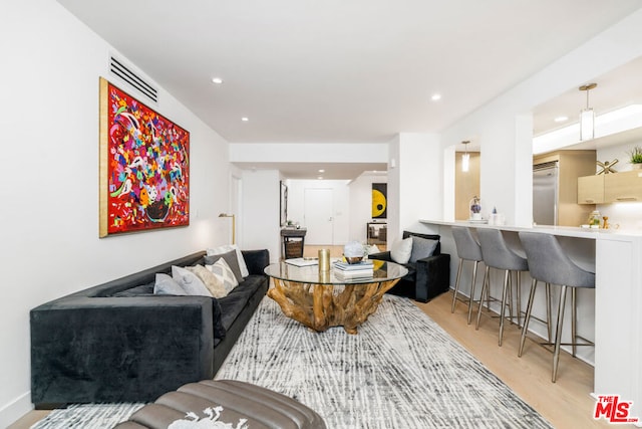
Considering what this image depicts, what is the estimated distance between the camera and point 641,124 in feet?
12.4

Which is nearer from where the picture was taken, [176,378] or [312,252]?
[176,378]

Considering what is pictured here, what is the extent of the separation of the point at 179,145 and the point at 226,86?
0.86 m

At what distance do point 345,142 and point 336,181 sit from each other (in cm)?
493

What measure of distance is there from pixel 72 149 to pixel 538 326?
4.07 metres

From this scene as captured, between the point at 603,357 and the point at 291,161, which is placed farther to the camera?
the point at 291,161

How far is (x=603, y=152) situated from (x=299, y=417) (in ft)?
19.6

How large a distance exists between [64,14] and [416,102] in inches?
128

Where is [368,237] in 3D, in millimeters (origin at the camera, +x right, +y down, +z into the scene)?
(1577, 764, 10328)

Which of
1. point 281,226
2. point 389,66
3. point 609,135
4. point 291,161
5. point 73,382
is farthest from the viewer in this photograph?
point 281,226

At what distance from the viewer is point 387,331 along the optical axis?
305 cm

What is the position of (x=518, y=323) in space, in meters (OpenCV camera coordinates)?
(1.98, 1.09, 3.14)

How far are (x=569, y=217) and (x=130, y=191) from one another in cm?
606

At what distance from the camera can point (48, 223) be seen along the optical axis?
1.85m

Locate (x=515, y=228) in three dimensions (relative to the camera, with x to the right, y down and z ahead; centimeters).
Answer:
(171, 12, 274)

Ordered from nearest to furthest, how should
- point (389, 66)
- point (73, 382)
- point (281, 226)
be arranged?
point (73, 382), point (389, 66), point (281, 226)

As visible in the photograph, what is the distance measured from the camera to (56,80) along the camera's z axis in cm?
192

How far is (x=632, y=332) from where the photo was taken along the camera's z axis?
1763 mm

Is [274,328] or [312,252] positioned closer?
[274,328]

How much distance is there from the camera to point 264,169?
22.9ft

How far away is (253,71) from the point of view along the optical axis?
2842 millimetres

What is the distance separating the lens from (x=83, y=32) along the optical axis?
214 centimetres

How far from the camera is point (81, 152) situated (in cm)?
212
